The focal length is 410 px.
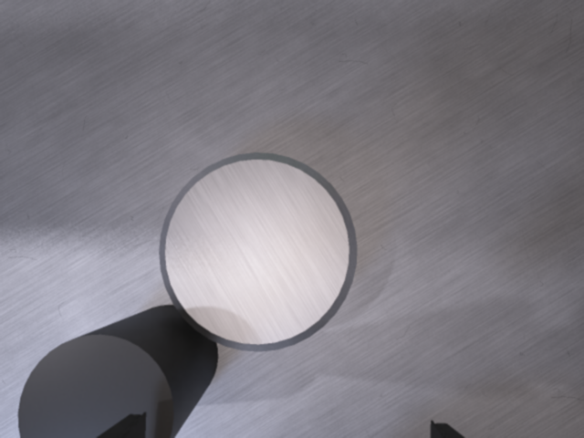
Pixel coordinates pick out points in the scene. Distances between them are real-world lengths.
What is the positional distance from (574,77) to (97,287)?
26.5 cm

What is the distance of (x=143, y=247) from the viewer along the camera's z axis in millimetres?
208

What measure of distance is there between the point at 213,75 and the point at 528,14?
16.6cm

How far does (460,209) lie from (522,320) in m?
0.06

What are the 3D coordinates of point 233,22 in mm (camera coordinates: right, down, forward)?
(-31, -103, 216)

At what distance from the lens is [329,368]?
20.2 cm

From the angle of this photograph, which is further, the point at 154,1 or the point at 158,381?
the point at 154,1

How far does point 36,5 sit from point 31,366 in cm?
18.7

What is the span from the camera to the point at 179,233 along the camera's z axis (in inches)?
6.80

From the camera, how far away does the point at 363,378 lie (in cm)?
20.1

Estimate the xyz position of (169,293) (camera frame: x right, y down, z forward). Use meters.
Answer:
(-0.052, 0.032, 0.174)

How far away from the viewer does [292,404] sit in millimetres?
201

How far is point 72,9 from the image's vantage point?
0.22 meters

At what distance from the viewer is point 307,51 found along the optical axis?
214 millimetres

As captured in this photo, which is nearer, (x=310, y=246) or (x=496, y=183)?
(x=310, y=246)

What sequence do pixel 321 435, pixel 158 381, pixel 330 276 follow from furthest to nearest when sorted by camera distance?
pixel 321 435
pixel 330 276
pixel 158 381

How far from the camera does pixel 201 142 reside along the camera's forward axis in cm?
21.1

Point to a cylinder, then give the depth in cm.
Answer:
(119, 378), 13.2 cm

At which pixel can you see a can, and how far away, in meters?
(257, 252), 0.172 meters
